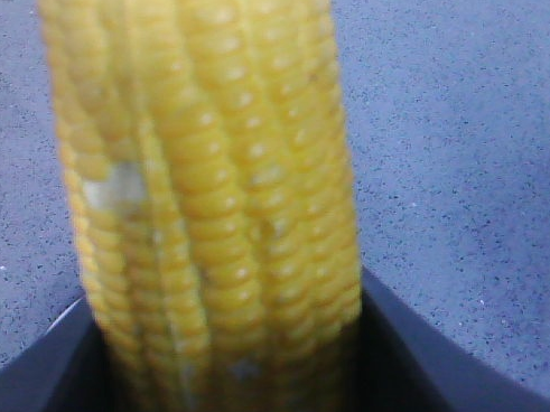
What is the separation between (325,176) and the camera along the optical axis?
90mm

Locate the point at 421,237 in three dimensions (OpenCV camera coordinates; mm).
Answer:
(110, 24, 431)

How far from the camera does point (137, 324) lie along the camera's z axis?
90 mm

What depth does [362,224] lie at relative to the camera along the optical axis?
0.434 metres

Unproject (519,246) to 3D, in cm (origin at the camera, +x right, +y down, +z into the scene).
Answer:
(18.0, 2.9, 43.2)

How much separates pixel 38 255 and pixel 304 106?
379 millimetres

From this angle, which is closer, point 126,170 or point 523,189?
point 126,170

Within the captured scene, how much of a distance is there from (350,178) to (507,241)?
1.227ft

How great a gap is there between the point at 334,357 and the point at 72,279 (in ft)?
1.140

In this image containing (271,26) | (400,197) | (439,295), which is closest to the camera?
(271,26)

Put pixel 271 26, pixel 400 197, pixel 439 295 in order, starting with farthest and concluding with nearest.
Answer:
pixel 400 197
pixel 439 295
pixel 271 26

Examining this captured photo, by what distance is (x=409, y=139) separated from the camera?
0.469 m

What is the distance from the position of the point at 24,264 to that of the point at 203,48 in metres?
0.383

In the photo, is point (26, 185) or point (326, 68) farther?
point (26, 185)

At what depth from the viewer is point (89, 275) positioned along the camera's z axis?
93mm

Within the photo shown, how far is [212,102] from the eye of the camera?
0.078 m

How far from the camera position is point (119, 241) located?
0.280ft

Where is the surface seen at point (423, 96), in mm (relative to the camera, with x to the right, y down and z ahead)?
(129, -95, 489)

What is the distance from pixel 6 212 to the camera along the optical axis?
0.426 meters

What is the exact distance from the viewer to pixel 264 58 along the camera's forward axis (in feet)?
0.261

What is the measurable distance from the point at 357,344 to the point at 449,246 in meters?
0.346

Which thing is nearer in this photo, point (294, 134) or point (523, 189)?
point (294, 134)
